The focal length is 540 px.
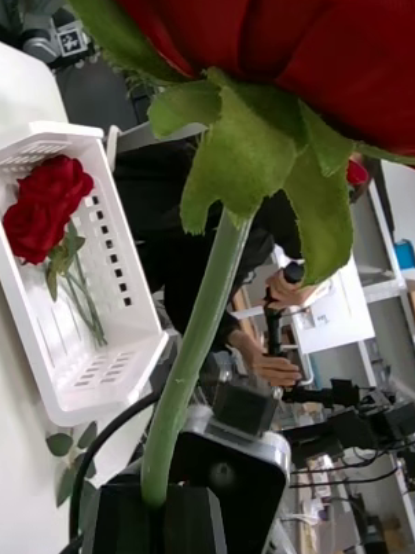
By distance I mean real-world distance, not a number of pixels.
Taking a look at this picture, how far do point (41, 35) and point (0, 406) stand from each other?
2.187 m

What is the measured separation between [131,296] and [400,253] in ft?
15.630

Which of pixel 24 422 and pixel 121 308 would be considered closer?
pixel 24 422

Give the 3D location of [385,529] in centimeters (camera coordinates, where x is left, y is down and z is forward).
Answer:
(-168.5, 241.1, 550.9)

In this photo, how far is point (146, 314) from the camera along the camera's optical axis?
898mm

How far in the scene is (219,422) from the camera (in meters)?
0.207

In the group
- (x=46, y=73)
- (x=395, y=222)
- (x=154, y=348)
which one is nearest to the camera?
(x=154, y=348)

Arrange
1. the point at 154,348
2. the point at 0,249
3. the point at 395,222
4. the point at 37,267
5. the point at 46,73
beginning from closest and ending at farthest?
the point at 0,249 < the point at 37,267 < the point at 154,348 < the point at 46,73 < the point at 395,222

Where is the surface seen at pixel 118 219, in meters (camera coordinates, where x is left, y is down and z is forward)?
(0.145, -0.095, 0.871)

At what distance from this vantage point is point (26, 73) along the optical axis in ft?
2.928

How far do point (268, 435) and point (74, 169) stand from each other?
2.095 ft

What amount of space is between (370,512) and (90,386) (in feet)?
18.047

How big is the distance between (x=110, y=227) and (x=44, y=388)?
1.022 ft

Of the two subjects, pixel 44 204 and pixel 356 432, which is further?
pixel 356 432

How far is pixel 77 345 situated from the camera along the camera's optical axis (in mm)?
808

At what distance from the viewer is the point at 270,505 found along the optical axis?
0.191 m

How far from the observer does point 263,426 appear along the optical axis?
0.669 feet

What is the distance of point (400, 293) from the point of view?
5.227m

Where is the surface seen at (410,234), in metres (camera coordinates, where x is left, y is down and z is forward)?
(-1.885, -0.408, 5.208)

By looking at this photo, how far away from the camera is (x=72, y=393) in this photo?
2.365 feet

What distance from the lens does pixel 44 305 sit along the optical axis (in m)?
0.742

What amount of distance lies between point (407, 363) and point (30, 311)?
17.127 ft

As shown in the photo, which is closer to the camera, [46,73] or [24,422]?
[24,422]
